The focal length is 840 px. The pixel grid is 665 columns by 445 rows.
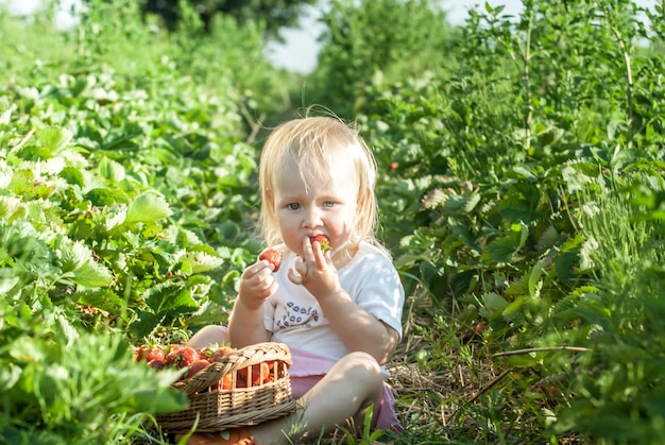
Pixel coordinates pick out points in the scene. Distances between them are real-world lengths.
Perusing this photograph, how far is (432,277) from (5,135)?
1572mm

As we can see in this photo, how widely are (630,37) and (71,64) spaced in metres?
4.22

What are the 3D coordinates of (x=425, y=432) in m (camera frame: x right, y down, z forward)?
(0.24, 0.54, 2.15)

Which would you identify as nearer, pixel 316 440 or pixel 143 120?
pixel 316 440

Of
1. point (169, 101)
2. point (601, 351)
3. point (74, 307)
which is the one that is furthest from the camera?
point (169, 101)

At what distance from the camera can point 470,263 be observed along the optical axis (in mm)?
2879

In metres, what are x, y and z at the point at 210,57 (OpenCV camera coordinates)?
(-1.28, -1.73, 8.83)

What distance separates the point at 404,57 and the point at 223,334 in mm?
5690

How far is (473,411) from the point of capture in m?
2.15

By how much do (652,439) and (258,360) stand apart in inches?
39.1

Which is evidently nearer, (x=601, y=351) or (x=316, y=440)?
(x=601, y=351)

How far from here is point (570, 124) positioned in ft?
11.0

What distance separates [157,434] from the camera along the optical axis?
2123mm

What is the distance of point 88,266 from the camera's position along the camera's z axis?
2.29 meters

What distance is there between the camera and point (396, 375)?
2.75 meters

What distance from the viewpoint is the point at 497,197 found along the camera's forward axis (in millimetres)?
2945

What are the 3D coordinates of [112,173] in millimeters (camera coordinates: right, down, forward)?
(-801, -177, 3043)

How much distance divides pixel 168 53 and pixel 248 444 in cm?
667

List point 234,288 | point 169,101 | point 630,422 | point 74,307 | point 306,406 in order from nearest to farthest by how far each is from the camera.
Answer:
point 630,422 < point 306,406 < point 74,307 < point 234,288 < point 169,101

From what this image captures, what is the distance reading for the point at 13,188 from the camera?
8.14 ft

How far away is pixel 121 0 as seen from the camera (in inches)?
267

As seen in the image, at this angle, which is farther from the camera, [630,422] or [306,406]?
[306,406]

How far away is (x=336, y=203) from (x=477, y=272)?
0.78 metres
